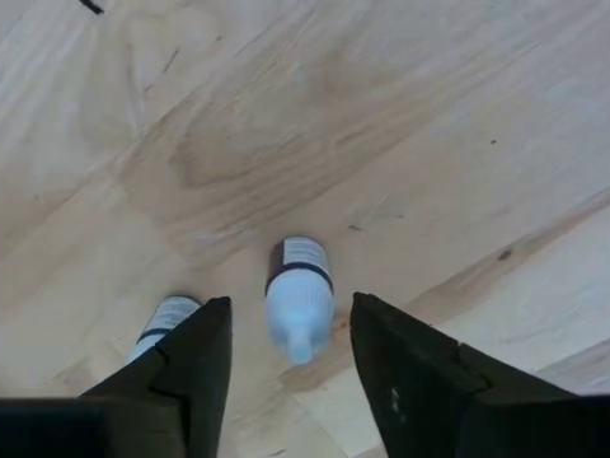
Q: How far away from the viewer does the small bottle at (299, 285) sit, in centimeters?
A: I'd say 10.2 centimeters.
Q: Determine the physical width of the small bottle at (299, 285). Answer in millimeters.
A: About 16 millimeters across.
